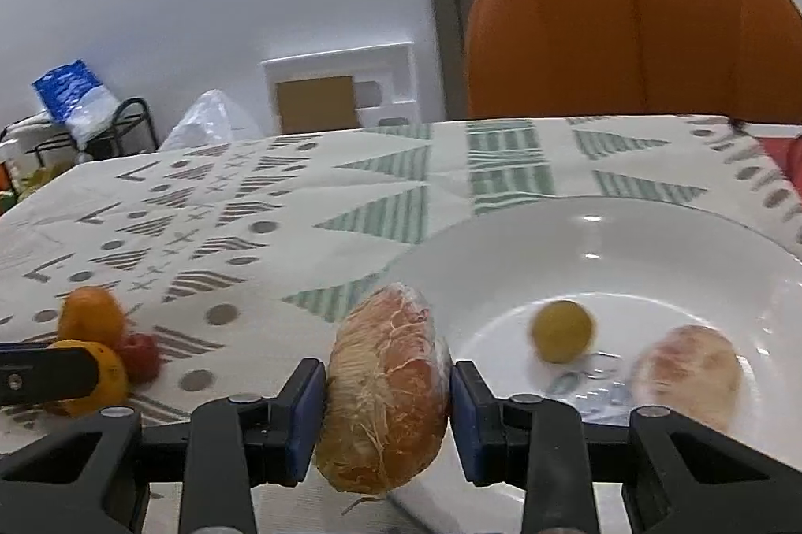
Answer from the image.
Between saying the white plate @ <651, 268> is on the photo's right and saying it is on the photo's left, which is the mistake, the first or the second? The second
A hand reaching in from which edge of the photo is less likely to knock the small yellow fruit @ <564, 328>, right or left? Left
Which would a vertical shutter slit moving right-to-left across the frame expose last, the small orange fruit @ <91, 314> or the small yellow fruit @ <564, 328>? The small orange fruit
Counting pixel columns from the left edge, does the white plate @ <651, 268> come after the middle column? Yes
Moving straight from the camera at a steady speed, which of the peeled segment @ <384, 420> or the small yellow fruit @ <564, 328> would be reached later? The small yellow fruit
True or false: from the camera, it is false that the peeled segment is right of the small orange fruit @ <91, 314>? False
